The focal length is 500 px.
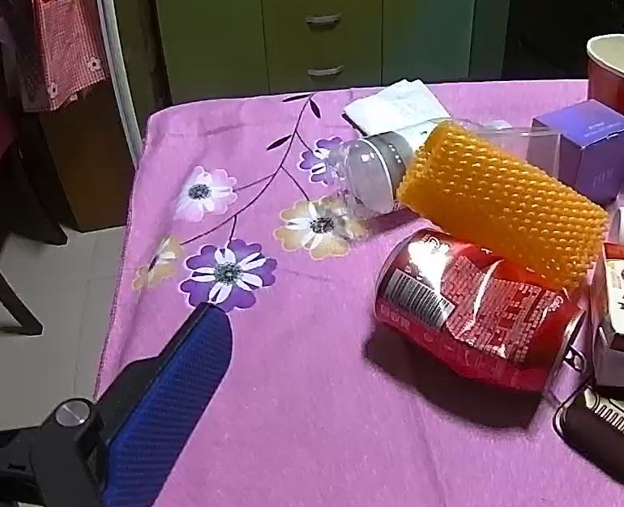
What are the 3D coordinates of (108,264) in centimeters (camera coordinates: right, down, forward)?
(-62.8, 5.3, 144.8)

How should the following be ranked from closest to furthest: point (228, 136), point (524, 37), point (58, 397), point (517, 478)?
point (517, 478)
point (228, 136)
point (58, 397)
point (524, 37)

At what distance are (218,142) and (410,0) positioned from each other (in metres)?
1.550

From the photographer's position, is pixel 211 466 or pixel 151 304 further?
pixel 151 304

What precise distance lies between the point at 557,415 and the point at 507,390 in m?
0.033

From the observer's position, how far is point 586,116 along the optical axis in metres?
0.337

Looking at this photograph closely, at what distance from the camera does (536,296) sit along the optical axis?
240mm

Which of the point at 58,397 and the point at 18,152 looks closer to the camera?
the point at 58,397

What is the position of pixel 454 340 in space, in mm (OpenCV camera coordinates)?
(70, 46, 246)

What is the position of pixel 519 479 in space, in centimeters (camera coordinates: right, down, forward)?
(9.8, 12.1, 22.4)

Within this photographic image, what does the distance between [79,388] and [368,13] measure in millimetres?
1587

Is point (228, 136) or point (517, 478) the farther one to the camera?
point (228, 136)

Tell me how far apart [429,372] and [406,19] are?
1782 mm

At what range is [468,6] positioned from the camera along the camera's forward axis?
5.676 feet

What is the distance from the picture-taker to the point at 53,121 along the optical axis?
1.291 m

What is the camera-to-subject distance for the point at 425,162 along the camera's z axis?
0.267 m

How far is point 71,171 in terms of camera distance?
4.619 feet

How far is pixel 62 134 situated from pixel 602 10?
157.5 centimetres

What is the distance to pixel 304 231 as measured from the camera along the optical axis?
0.387 meters

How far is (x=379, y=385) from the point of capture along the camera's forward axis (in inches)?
11.07

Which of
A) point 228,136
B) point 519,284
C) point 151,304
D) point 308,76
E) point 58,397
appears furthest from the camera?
point 308,76

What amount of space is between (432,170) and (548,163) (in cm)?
11.7

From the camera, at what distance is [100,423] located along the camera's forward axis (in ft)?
0.265
